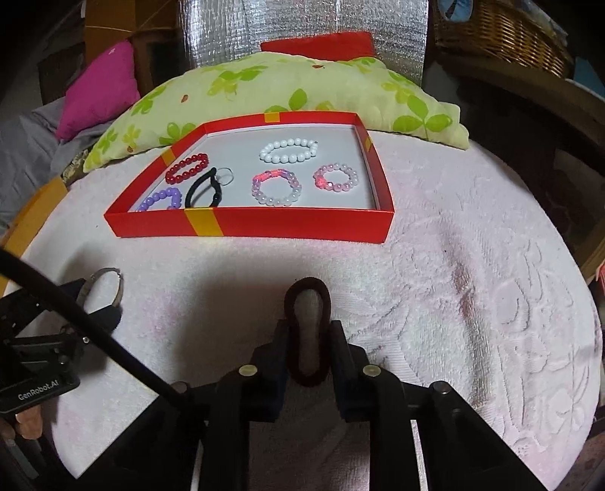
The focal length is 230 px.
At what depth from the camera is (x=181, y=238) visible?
6.97 inches

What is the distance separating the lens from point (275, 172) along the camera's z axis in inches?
8.64

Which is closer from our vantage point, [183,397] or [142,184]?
[183,397]

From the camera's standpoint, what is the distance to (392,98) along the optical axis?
0.961 feet

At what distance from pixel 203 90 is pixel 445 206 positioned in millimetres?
447

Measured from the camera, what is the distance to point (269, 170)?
23.3 centimetres

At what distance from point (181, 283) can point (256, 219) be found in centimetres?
7.1

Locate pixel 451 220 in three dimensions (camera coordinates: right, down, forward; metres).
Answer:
(0.142, -0.045, 0.193)

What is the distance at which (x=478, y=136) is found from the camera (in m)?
0.671

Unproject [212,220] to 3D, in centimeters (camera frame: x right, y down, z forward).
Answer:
(-7.0, -3.4, 16.0)

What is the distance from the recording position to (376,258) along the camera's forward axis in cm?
16.2

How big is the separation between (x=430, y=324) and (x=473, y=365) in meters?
0.041

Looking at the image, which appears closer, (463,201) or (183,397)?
(183,397)

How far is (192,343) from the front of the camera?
122mm

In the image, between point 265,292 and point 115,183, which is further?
point 115,183

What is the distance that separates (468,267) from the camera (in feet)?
0.511

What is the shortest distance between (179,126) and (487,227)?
0.501 metres

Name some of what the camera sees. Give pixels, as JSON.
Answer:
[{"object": "dark brown hair tie", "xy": [307, 306]}, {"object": "bangle", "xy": [103, 284]}]
